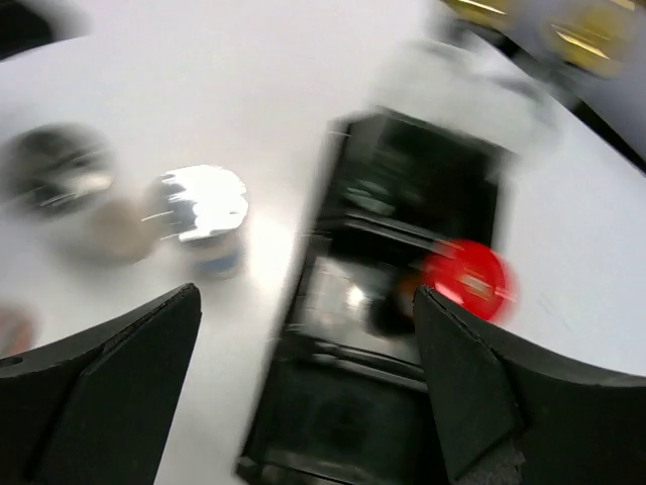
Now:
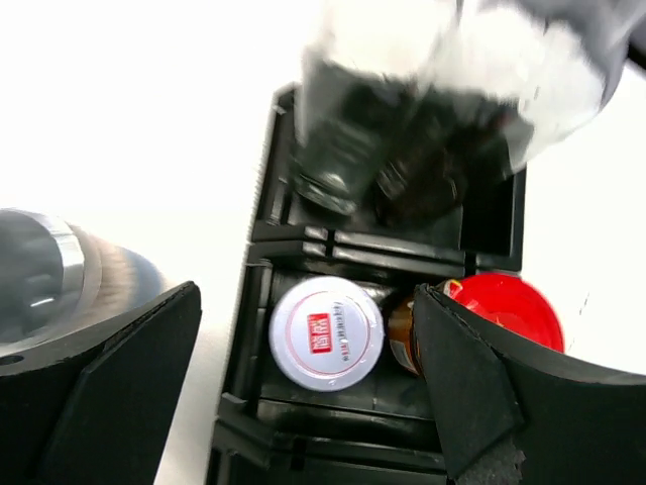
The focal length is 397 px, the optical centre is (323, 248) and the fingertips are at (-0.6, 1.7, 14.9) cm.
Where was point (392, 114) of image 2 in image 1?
[424, 148]
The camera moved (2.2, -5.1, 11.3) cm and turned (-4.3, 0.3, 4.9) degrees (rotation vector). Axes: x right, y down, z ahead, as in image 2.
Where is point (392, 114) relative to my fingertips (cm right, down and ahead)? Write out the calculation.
In image 1: (424, 148)
Lens distortion: too large to triangulate
Estimated depth ≈ 18.3 cm
Right of the camera = (x - centre x) · depth / focal length = (392 - 323) · 18.3 / 397 = 3.2 cm
Down from the camera = (y - centre y) · depth / focal length = (114 - 248) · 18.3 / 397 = -6.2 cm
From the fingertips = (right, down, depth) - fingertips = (3.2, -6.2, 18.3) - (-0.6, 1.7, 14.9) = (3.8, -7.9, 3.4) cm
Between the fingers? no
